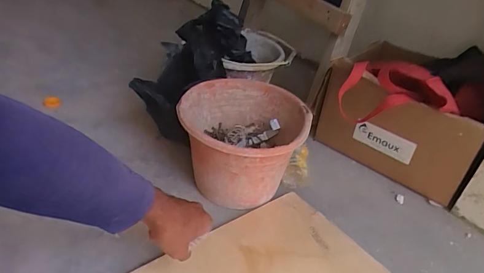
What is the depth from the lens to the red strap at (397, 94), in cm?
86.5
